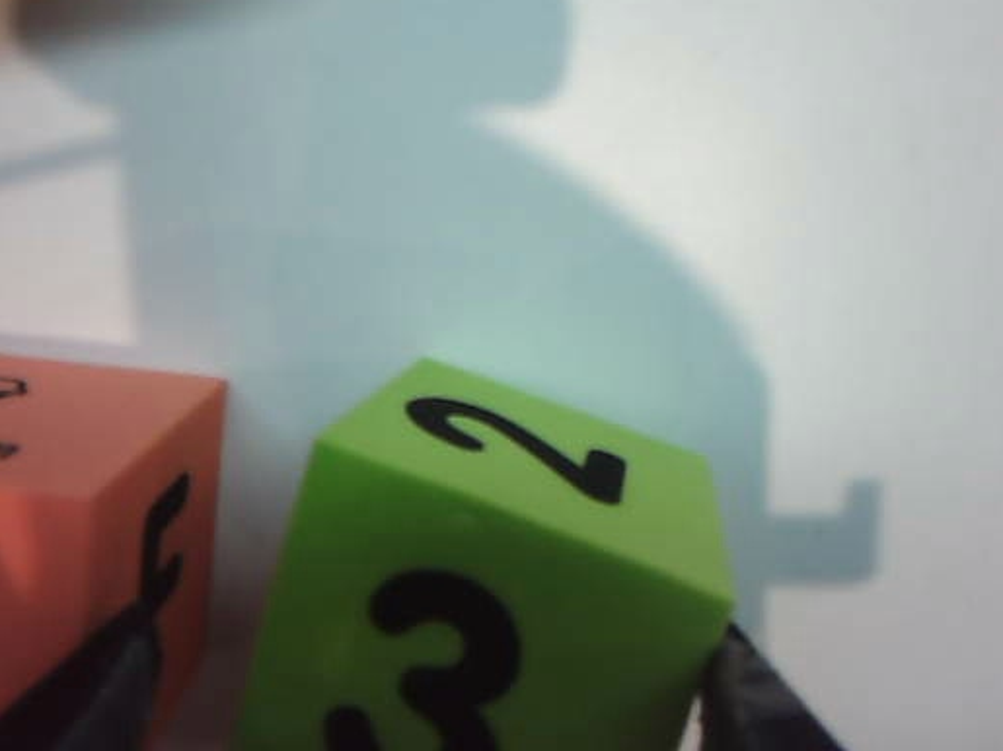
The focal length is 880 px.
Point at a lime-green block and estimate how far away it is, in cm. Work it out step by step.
Position in the image: (485, 598)
Opposite edges: (287, 541), (703, 666)
Span in pixels = √((703 − 287)² + (666 − 541)²) = 434 px
Real span ≈ 4.7 cm
Depth = focal length × real span / span in pixels = 880 × 4.7 / 434 = 9.5 cm
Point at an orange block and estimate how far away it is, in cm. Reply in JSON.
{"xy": [18, 547], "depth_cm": 9.4}
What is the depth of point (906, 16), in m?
0.141
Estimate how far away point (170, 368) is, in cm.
14.8
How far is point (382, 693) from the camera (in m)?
0.099
